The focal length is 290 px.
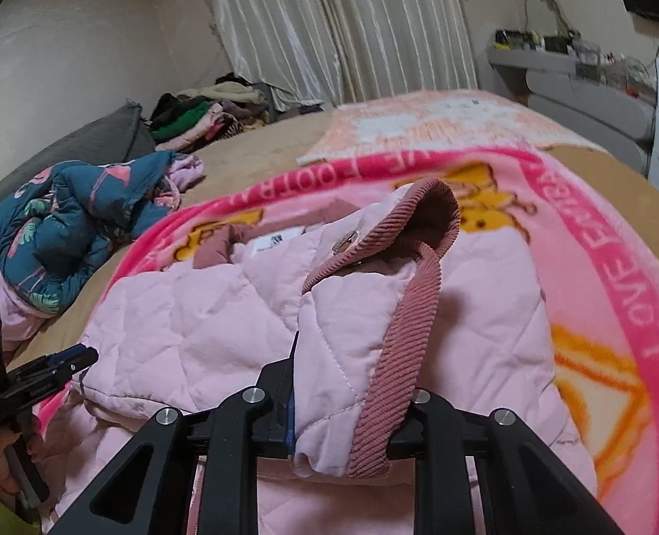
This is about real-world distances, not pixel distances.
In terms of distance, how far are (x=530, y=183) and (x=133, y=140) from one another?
216.6 centimetres

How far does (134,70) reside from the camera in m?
1.60

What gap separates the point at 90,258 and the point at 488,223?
986mm

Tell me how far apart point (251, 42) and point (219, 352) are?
2731 mm

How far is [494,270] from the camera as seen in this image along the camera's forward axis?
191 mm

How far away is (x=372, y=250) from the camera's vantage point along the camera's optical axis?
0.12 meters

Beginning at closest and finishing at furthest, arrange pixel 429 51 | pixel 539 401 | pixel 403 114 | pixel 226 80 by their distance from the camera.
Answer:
pixel 539 401
pixel 403 114
pixel 429 51
pixel 226 80

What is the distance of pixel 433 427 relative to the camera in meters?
0.06

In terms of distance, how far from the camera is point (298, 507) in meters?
0.13

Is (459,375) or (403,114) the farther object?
(403,114)

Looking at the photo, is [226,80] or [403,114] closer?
[403,114]

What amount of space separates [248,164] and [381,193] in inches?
24.51

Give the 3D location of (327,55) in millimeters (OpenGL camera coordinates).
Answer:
(-24, 1768, -1916)

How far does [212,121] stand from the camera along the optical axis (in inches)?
64.96

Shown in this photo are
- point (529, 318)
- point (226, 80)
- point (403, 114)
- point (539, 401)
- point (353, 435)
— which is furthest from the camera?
point (226, 80)

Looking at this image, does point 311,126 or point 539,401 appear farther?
point 311,126

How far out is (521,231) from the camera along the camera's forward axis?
283 millimetres

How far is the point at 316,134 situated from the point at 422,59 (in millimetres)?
1809

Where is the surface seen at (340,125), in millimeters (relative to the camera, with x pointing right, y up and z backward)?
(38, 515, -951)

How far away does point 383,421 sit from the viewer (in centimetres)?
6.9

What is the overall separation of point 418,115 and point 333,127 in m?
0.31

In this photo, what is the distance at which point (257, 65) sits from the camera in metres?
2.03

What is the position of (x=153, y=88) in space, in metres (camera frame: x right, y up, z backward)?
(-1.610, 1.619, -1.854)
